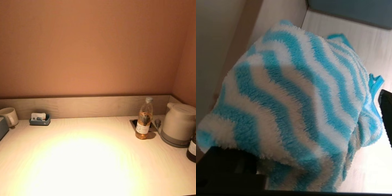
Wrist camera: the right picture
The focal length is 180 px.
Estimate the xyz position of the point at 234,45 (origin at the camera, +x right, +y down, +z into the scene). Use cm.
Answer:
(-5.5, -4.9, 17.0)

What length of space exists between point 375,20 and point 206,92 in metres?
0.27

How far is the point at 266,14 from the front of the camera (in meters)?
0.19

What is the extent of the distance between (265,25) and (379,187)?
290 mm

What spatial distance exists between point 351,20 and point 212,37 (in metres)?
0.24

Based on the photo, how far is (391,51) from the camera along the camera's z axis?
28.9cm

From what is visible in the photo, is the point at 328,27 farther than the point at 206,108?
Yes

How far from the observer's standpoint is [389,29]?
0.29 meters

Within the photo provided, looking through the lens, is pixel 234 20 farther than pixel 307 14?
No

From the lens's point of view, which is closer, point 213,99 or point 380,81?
point 213,99

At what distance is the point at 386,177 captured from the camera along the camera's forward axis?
0.27 meters

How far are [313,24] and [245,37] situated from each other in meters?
0.18

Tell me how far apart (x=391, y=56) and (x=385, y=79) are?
4.0cm

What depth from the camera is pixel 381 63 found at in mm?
290

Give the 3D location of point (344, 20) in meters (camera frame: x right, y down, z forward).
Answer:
(0.089, -0.135, 0.304)

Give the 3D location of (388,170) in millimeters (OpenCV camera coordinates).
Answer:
(153, 117, 272)

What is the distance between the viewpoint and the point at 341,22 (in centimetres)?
30.5

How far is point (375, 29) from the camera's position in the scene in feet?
0.97

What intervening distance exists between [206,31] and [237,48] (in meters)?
0.03

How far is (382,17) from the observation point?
0.26 metres

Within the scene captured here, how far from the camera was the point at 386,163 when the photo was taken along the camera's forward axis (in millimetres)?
274
